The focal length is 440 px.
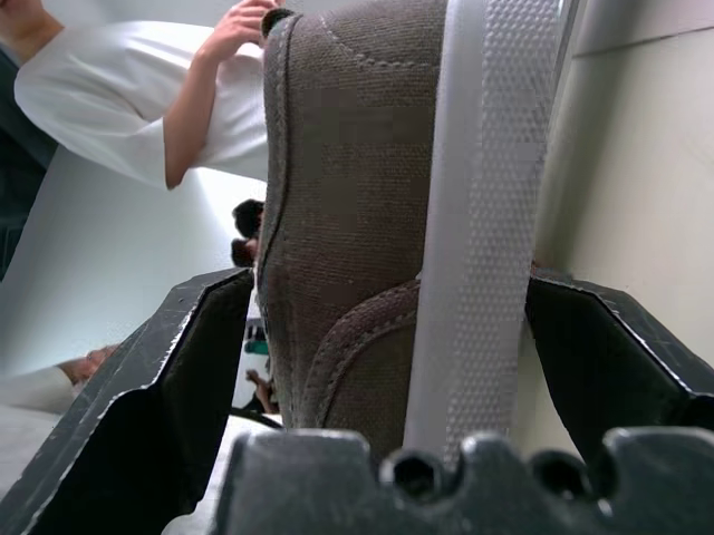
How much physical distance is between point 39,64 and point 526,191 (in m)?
1.102

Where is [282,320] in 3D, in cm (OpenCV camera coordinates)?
(-1.8, 1.4, 11.7)

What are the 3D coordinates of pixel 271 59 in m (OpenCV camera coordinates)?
(-0.021, -0.054, 0.114)

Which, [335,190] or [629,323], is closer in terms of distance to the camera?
[629,323]

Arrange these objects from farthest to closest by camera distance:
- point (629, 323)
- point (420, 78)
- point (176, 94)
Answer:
1. point (176, 94)
2. point (420, 78)
3. point (629, 323)

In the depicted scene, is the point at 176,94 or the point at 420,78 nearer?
the point at 420,78

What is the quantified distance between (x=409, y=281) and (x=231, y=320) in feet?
0.140

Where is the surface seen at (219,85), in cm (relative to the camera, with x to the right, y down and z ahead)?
(-26.6, -36.5, 87.7)

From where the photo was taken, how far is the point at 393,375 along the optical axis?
0.099m

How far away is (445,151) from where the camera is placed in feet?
0.249

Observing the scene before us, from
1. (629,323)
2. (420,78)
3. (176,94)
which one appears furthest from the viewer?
(176,94)

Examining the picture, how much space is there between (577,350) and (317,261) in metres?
0.061

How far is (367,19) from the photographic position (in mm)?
99

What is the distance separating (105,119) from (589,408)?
99.9 centimetres

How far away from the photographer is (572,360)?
0.080 meters

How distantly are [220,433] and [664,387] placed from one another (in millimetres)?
71

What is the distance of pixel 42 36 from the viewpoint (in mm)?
897

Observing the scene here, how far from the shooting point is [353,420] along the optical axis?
0.103 meters

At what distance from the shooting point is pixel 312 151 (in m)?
0.106

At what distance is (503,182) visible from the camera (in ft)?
0.246

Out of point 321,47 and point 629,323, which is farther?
point 321,47

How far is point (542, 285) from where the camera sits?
87 mm

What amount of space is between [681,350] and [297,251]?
0.264 feet
